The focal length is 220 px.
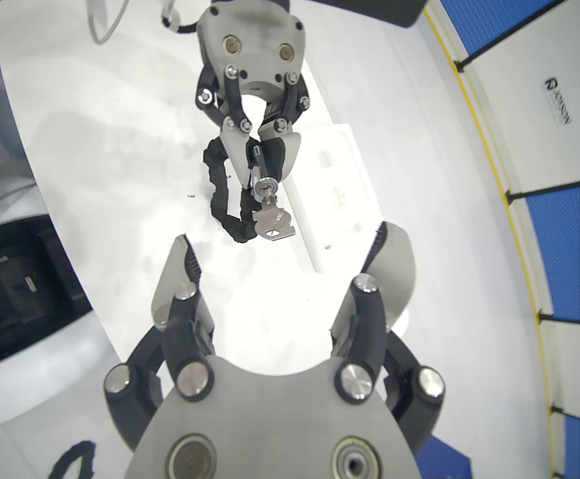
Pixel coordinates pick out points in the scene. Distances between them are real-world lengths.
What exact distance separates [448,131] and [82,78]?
7.968ft

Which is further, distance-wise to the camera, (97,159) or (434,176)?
(434,176)

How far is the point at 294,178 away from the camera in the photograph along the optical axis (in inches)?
17.19

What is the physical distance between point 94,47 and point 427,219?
74.09 inches

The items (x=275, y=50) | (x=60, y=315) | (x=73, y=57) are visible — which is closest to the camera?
(x=275, y=50)

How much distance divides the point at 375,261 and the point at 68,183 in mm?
454

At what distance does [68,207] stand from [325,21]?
5.995 feet

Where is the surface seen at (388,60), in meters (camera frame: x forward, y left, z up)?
(1.599, -0.824, 1.319)

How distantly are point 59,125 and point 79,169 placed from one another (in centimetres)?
8.2

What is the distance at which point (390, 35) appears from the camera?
1.65 meters

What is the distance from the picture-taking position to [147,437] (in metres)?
0.05

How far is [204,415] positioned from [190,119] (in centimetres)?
47.1

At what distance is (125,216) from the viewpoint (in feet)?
1.16

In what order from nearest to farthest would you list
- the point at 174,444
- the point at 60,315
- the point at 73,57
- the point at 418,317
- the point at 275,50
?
the point at 174,444 < the point at 275,50 < the point at 73,57 < the point at 60,315 < the point at 418,317

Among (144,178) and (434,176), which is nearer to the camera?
(144,178)

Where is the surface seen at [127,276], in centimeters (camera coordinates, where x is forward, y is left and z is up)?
(34.4, 25.2, -7.7)

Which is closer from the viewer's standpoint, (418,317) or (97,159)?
(97,159)

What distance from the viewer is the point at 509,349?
1856mm

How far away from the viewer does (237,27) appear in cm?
13.4

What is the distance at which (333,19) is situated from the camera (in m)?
1.40

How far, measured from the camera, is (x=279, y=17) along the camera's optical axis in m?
0.14

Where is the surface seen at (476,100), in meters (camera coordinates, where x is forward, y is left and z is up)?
(2.154, -2.110, 1.393)

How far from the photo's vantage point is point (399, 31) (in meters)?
1.72
